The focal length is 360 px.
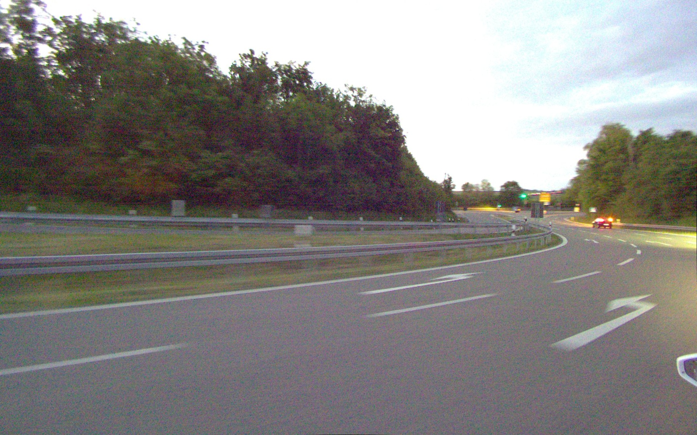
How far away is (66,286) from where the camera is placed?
7890 millimetres

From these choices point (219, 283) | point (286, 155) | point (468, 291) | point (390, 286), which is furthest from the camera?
point (286, 155)

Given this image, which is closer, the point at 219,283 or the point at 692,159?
the point at 219,283

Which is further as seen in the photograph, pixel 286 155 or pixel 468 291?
pixel 286 155

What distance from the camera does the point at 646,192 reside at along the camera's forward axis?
173 feet

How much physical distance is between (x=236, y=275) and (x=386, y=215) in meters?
28.4

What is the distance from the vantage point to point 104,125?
22.2 m

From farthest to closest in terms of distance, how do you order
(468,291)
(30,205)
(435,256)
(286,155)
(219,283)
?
(286,155) > (30,205) > (435,256) > (219,283) > (468,291)

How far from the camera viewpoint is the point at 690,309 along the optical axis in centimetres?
644

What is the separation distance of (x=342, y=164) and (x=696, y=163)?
140ft

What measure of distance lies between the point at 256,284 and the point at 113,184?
63.8ft

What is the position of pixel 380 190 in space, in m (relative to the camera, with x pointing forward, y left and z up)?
(34.97, -2.86, 2.77)

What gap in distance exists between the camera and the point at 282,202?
2796 centimetres

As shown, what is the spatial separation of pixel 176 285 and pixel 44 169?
69.0 feet

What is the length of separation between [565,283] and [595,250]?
512 inches

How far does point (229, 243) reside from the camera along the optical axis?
11443 millimetres

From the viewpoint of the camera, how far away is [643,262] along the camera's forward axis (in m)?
13.6

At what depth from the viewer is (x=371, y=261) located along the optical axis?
42.6ft

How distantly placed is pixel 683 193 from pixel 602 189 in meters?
26.8

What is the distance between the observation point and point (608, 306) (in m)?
6.58

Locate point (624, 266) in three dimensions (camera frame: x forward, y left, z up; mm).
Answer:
(12421, -9511, -1560)

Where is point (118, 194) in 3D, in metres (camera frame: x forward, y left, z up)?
(22.78, 14.80, 1.60)

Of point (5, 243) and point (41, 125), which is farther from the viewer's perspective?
point (41, 125)
